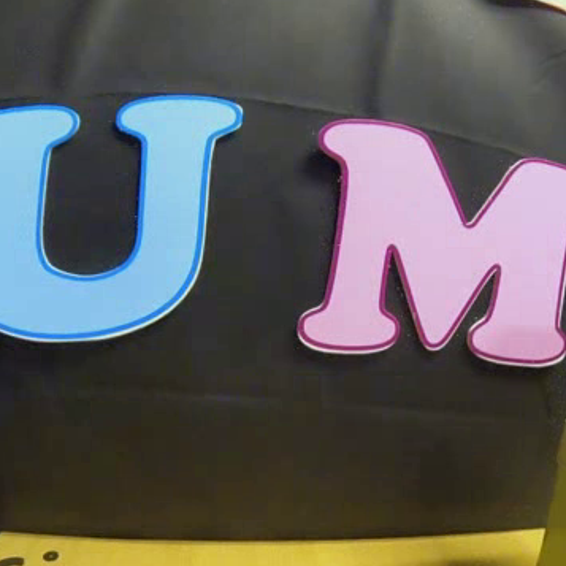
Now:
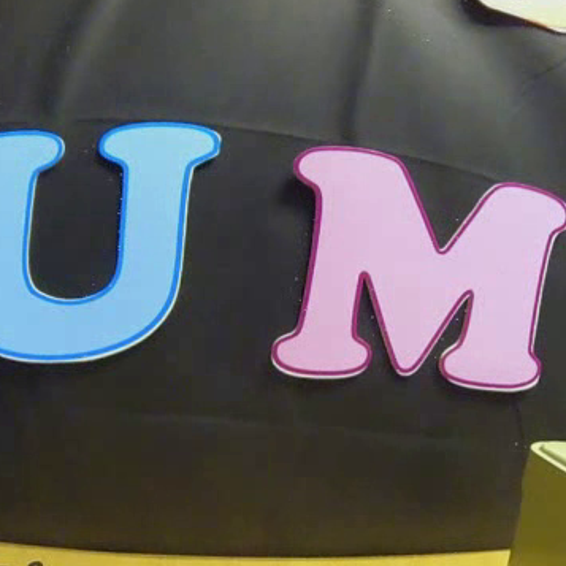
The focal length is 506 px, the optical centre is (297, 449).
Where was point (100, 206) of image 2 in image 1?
[118, 180]
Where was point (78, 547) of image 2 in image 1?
[95, 536]
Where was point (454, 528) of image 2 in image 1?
[486, 508]
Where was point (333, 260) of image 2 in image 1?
[360, 233]
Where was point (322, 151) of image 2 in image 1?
[347, 124]
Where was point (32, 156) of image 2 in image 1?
[45, 130]
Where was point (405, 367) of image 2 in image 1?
[433, 341]
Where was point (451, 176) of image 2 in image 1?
[475, 151]
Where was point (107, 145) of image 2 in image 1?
[124, 118]
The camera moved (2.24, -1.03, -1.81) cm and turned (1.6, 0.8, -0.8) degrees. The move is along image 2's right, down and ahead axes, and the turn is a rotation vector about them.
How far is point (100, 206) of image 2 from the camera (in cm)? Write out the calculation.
Match in image 1: (118, 180)
Lens distortion: too large to triangulate
Estimated depth ≈ 43.3 cm
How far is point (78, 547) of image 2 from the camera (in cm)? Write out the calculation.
Match in image 1: (95, 536)
Lens distortion: too large to triangulate
Estimated depth ≈ 64.2 cm
